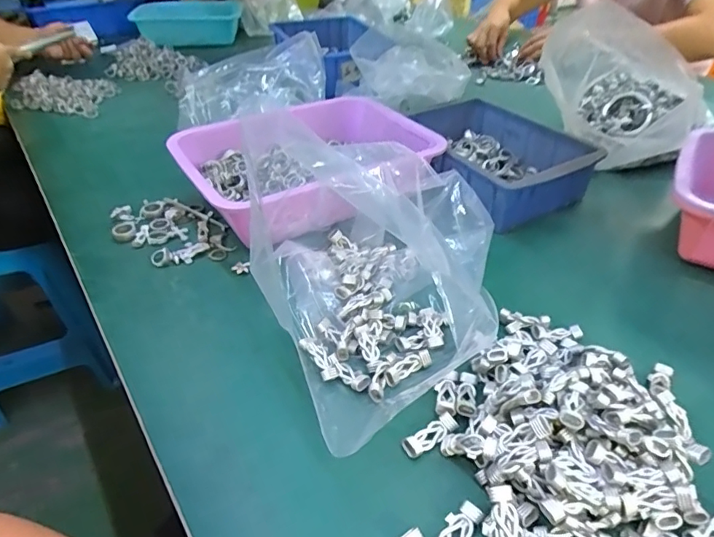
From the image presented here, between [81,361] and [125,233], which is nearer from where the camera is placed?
[125,233]

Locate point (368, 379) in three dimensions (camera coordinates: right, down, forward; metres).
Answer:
(0.009, 0.092, 0.400)

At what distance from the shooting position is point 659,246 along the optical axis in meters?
0.56

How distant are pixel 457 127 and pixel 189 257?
468 mm

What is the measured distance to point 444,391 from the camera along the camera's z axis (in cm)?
39.6

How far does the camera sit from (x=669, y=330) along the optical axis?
0.46 m

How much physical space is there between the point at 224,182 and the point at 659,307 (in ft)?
1.64

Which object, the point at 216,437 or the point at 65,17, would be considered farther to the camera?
the point at 65,17

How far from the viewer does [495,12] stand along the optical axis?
1.07 m

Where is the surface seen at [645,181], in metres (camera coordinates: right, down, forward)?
(0.406, -0.123, 0.680)

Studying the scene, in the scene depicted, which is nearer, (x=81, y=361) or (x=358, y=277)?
(x=358, y=277)

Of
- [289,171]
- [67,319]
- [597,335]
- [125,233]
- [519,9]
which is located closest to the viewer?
[597,335]

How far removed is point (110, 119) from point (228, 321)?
59.6cm

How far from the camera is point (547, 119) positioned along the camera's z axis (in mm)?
951

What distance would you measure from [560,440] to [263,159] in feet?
1.52

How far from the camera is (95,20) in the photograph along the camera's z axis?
113.9cm

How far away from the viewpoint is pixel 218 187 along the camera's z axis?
23.07 inches

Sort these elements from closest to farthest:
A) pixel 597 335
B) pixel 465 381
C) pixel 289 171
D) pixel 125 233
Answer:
pixel 465 381 < pixel 597 335 < pixel 125 233 < pixel 289 171

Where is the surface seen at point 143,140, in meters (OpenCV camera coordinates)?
(-0.340, -0.204, 0.771)

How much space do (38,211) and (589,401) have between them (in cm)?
94.8

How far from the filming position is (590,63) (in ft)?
2.35

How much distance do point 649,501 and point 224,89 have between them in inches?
31.68

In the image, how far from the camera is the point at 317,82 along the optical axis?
818 millimetres
